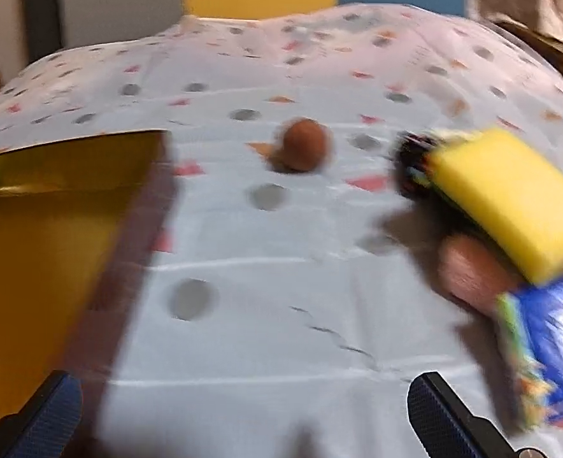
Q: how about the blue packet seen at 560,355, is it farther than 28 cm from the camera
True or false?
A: False.
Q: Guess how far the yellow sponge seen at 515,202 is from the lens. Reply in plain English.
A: In this image, the depth of the yellow sponge seen at 515,202 is roughly 20 cm.
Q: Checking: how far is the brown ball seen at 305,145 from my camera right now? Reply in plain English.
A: From where the picture was taken, the brown ball seen at 305,145 is about 32 cm away.
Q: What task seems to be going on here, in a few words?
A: Possibly sorting objects into a container
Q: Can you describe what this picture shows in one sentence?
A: Two dark gripper tips reach over a table with a white spotted cover, with a yellowish-brown open container on the left, a round brown object near the middle, and a yellow block, a blue packet and other items on the right.
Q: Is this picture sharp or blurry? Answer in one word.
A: Blurry
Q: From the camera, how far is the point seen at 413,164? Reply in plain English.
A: Seen from the camera, the point seen at 413,164 lies at a depth of 32 cm.
